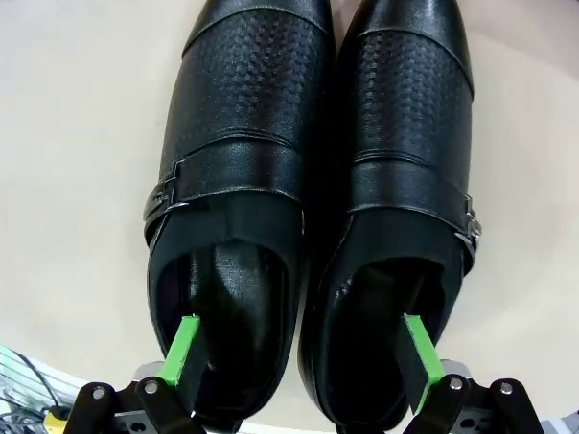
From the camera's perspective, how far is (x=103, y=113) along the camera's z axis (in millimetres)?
198

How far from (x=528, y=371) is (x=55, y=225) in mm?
415

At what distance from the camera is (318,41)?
0.145 metres

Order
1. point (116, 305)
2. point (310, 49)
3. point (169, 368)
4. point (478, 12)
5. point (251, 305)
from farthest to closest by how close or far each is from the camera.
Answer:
1. point (116, 305)
2. point (478, 12)
3. point (310, 49)
4. point (251, 305)
5. point (169, 368)

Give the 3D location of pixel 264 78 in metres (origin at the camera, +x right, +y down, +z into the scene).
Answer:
(-0.010, -0.057, 0.135)

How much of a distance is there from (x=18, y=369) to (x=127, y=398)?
57.0 centimetres

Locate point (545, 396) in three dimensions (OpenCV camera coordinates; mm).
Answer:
(262, 181, 250)

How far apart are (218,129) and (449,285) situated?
110mm

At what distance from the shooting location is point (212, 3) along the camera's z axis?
0.492ft

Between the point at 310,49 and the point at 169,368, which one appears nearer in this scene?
the point at 169,368

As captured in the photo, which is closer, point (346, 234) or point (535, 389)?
point (346, 234)

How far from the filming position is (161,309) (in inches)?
4.96

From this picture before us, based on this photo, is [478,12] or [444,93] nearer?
[444,93]

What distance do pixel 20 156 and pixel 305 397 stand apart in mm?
288

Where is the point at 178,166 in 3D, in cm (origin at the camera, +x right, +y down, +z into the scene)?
(-4.4, -2.0, 13.3)

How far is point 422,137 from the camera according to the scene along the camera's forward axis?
129 mm

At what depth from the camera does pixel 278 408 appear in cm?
24.9

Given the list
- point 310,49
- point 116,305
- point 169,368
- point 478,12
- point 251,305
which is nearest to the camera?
point 169,368

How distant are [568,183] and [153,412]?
284mm

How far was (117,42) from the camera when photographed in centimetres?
18.6

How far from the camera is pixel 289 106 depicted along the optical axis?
13.4 centimetres

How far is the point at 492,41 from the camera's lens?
7.04 inches

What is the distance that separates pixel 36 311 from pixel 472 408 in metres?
0.314
